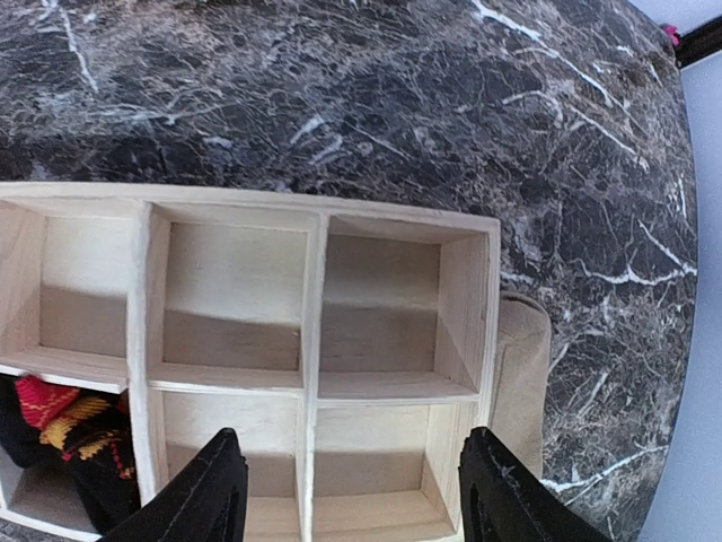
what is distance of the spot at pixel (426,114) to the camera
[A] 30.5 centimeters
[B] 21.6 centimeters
B
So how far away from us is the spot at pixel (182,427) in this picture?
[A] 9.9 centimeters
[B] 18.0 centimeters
B
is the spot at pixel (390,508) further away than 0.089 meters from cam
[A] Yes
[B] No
A
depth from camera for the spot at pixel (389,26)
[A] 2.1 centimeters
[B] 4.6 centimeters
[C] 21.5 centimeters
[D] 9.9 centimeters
C
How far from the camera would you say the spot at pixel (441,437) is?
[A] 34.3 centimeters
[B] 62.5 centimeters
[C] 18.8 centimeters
C
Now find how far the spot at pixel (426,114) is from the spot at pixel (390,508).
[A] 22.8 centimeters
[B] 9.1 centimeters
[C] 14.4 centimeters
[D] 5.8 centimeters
A
